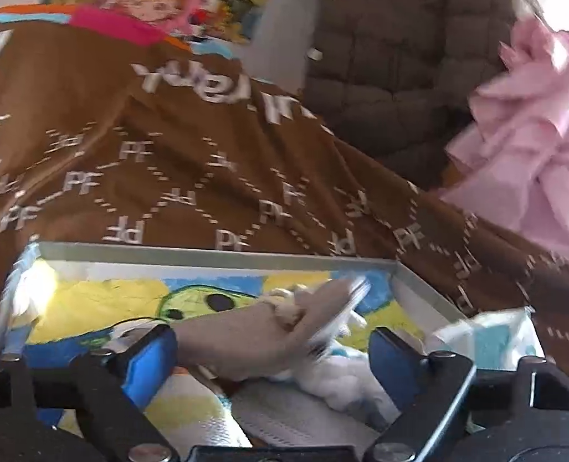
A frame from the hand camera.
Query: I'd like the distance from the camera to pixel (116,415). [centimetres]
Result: 6.9 centimetres
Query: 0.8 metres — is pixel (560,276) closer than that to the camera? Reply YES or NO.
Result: YES
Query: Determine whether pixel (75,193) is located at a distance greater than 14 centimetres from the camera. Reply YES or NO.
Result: YES
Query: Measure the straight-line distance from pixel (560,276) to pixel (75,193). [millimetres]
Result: 473 millimetres
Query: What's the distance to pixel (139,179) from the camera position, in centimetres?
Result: 39.6 centimetres
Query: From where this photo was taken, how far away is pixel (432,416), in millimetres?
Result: 71 millimetres
